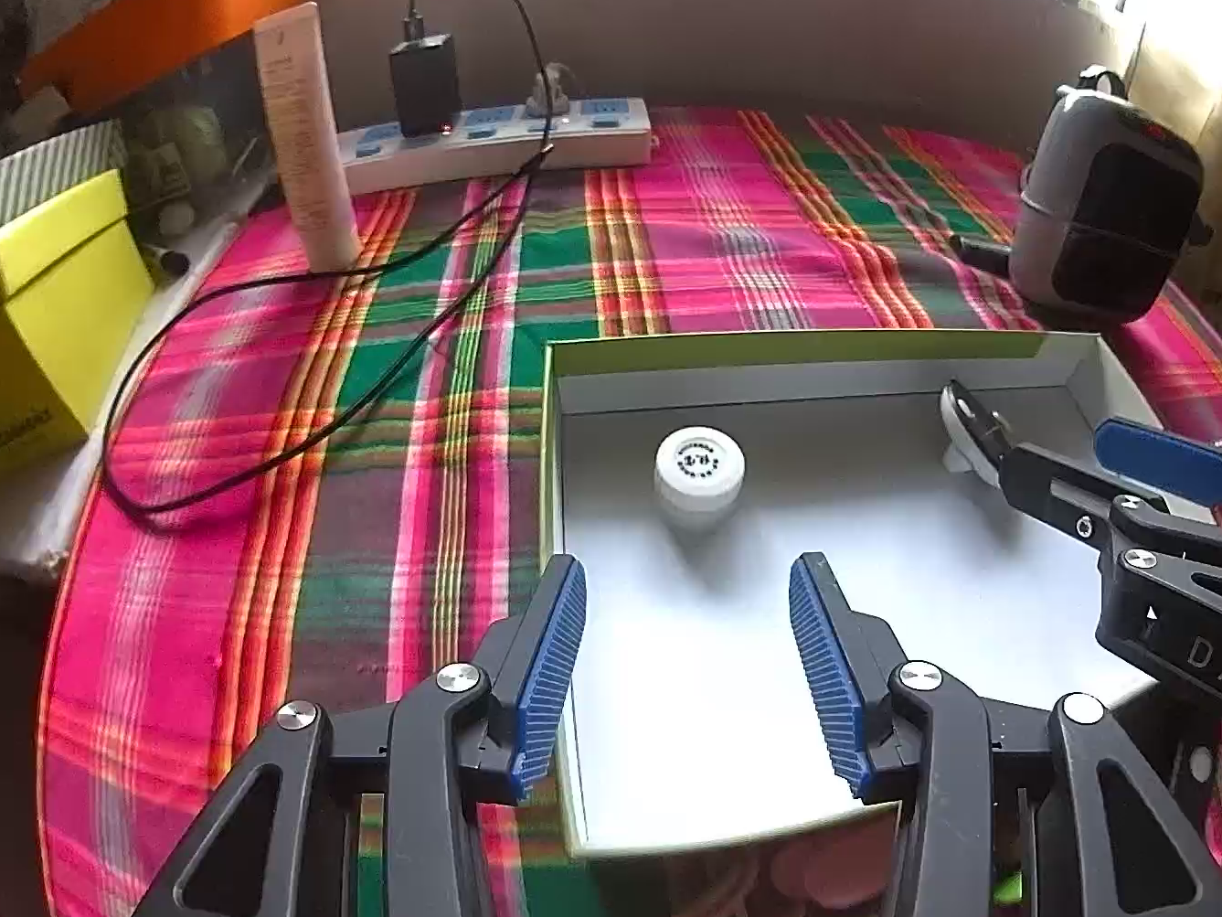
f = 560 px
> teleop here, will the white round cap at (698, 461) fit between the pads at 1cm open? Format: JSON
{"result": false}
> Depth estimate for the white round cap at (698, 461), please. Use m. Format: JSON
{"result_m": 0.168}
